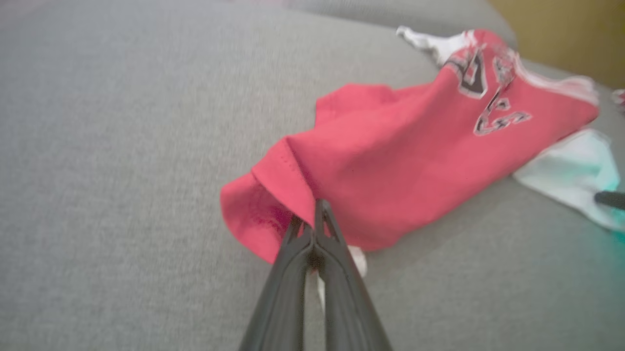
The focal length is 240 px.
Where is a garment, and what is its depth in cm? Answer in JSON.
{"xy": [404, 149], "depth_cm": 16.2}
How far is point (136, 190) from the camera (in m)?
0.144
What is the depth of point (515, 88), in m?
0.255
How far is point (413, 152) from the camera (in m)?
0.169
